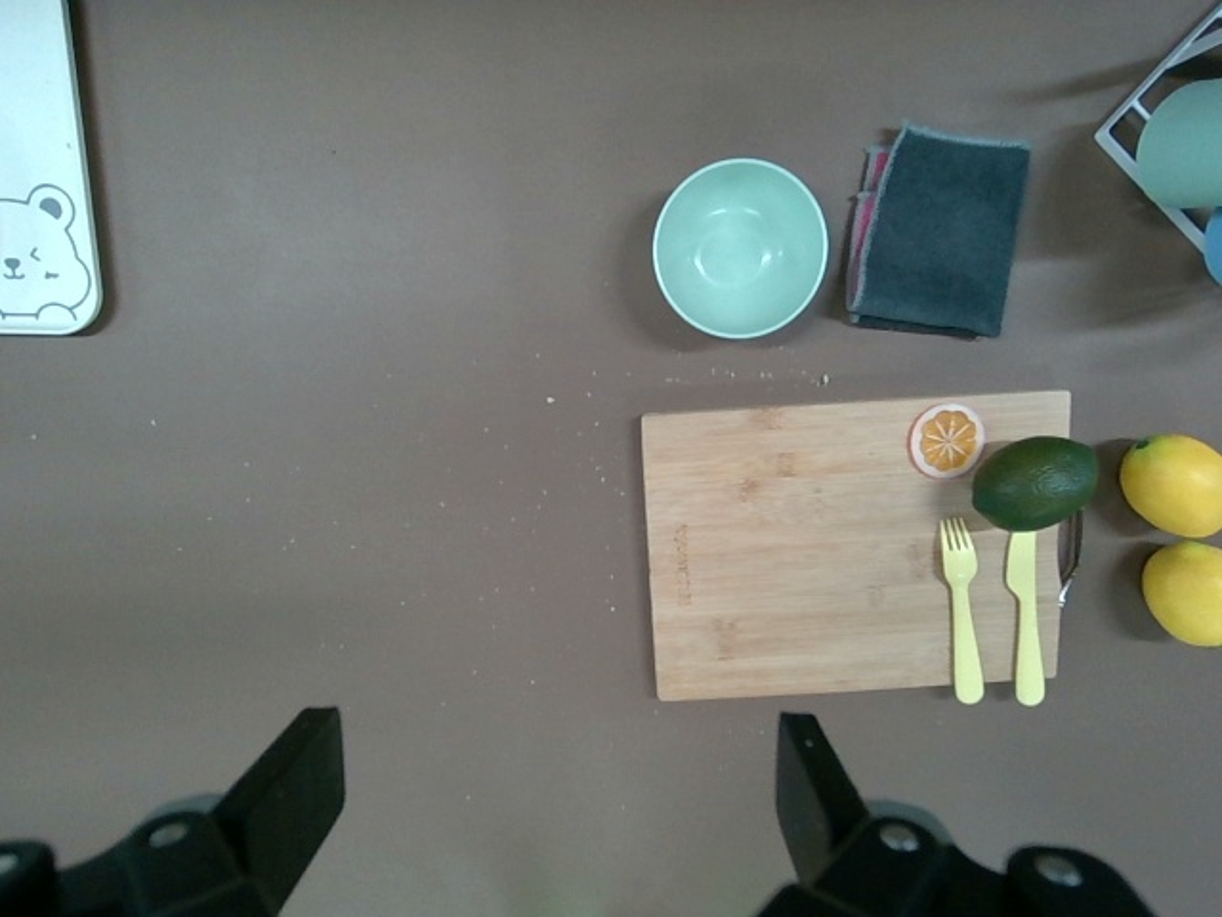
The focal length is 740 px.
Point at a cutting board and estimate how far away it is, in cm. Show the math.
Position in the image: (795, 562)
Edge pixels: (855, 403), (871, 689)
Apparent size = √((871 - 855)² + (689 - 403)²) = 286 px
Actual size ≈ 23.7 cm
Depth = focal length × actual size / apparent size = 740 × 23.7 / 286 = 61.3 cm
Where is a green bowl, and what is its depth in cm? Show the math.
Position in the image: (739, 237)
Edge pixels: (740, 159), (740, 337)
Apparent size = 337 - 159 = 178 px
Actual size ≈ 12.1 cm
Depth = focal length × actual size / apparent size = 740 × 12.1 / 178 = 50.3 cm
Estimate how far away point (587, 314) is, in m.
0.569
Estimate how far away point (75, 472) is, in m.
0.599
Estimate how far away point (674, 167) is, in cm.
54.8
